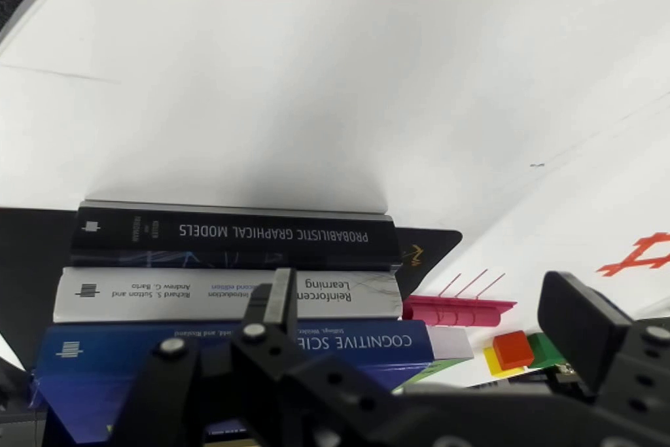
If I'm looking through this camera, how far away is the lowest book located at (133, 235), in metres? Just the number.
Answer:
0.304
